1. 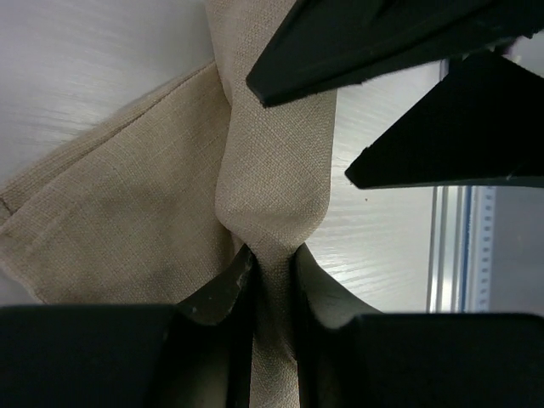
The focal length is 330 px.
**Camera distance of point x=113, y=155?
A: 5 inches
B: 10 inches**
A

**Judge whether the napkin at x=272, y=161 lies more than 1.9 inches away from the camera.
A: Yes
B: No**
A

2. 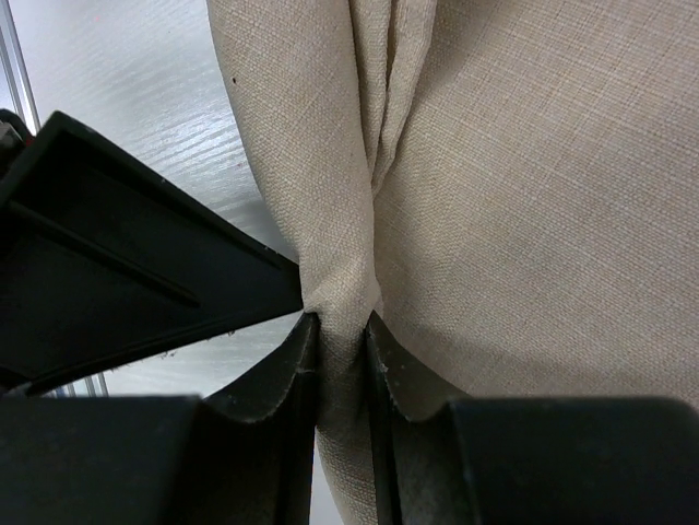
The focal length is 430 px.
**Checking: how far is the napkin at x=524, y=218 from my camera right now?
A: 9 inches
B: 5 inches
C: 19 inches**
B

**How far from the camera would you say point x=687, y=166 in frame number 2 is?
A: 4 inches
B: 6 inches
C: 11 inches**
A

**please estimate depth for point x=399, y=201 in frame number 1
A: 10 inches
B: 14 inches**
A

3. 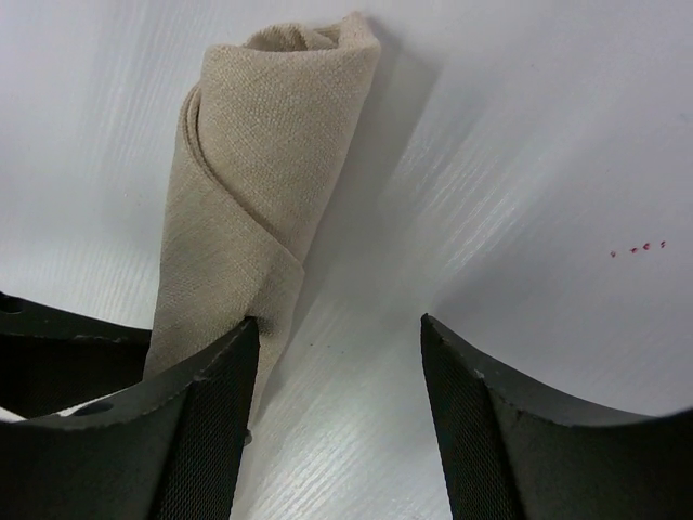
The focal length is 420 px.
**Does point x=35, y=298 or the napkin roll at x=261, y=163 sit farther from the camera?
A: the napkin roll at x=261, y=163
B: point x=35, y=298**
B

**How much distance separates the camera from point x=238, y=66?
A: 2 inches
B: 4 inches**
B

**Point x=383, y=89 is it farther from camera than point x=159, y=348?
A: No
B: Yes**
A

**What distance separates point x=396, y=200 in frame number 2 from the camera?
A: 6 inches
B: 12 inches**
A

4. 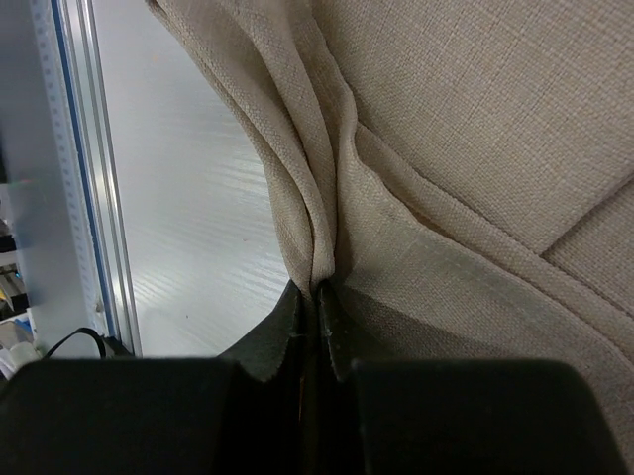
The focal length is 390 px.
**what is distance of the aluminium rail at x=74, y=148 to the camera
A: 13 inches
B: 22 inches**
A

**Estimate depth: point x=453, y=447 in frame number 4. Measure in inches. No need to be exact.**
1 inch

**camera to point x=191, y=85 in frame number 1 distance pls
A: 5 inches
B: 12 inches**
A

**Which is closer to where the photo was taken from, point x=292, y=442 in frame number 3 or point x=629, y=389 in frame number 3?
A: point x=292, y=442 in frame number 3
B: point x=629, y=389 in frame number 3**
B

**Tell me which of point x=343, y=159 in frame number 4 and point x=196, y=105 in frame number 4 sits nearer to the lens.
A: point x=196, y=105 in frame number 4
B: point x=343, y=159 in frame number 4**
B

